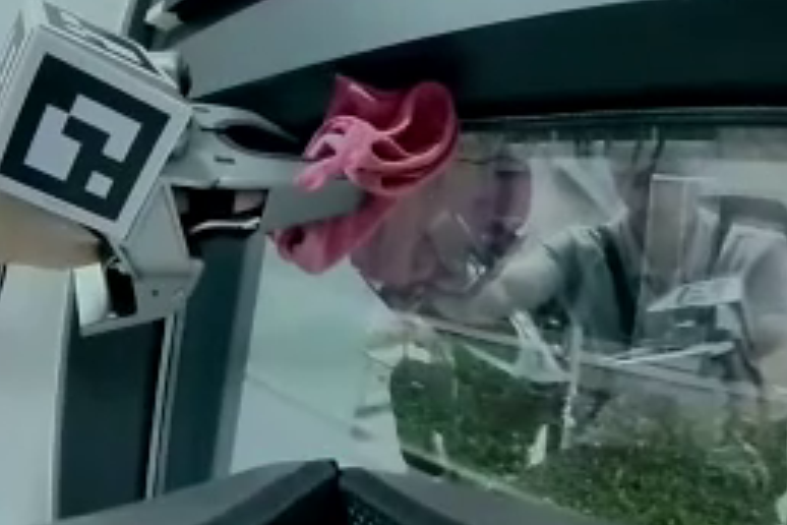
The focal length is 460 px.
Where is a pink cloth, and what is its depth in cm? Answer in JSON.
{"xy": [385, 141], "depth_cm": 22.2}
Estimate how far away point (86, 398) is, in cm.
40.5
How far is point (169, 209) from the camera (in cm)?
19.1
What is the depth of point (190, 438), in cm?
48.4
